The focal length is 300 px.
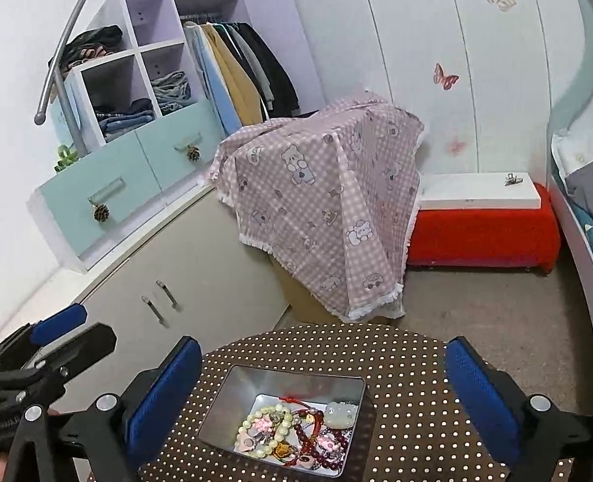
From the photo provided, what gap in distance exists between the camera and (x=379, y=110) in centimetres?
106.1

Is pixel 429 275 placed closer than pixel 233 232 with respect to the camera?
No

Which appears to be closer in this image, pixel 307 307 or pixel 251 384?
pixel 251 384

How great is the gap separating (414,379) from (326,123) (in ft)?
2.837

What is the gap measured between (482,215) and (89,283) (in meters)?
1.377

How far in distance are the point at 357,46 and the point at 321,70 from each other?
0.224 meters

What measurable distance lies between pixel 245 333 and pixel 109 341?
1.064 meters

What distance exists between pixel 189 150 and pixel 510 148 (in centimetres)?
139.9

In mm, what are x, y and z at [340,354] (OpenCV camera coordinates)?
(51, 135, 342)

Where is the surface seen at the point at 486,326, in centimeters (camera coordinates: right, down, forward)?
(75.0, 33.6, 100.5)

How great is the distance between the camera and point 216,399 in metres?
0.261

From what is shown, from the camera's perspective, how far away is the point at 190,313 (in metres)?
0.932

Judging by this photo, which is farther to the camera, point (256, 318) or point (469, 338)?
point (256, 318)

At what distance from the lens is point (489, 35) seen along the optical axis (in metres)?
0.896

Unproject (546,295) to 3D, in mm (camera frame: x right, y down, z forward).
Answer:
(1074, 223, 977)

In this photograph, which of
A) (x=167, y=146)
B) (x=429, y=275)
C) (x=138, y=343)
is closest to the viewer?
(x=138, y=343)

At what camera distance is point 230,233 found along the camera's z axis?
1.088 meters

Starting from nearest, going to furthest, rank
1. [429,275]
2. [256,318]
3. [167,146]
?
[167,146] < [256,318] < [429,275]

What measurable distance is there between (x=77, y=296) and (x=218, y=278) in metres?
0.511

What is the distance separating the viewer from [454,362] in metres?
0.094

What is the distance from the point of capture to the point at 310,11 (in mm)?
1190

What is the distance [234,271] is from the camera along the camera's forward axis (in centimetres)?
110.5

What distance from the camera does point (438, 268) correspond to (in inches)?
53.98
